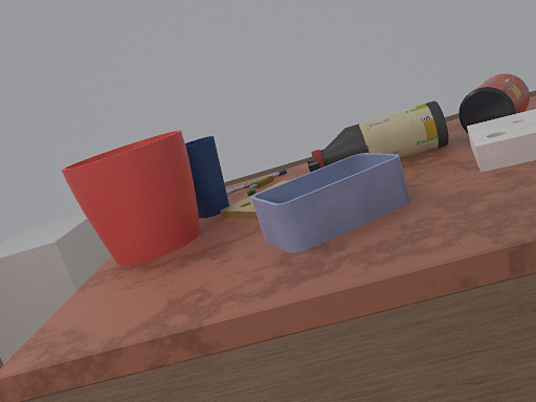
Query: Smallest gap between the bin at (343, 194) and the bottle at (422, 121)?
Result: 4 in
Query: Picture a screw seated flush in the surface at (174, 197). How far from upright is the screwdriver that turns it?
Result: 81°
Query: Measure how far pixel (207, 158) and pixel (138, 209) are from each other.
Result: 7 in
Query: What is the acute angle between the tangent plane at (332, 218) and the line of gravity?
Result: 0°
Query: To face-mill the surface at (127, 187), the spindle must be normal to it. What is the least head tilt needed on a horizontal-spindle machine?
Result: 7°
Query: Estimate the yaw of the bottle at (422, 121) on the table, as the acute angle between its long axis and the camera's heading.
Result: 84°
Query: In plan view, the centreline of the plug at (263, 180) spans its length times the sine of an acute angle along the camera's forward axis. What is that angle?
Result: 44°
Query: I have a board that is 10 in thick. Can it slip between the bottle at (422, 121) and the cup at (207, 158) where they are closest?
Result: no
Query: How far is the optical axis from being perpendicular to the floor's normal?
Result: 13°
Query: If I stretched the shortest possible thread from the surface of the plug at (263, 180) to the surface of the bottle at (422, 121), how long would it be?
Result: 5 in
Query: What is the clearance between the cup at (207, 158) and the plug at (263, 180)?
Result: 3 in
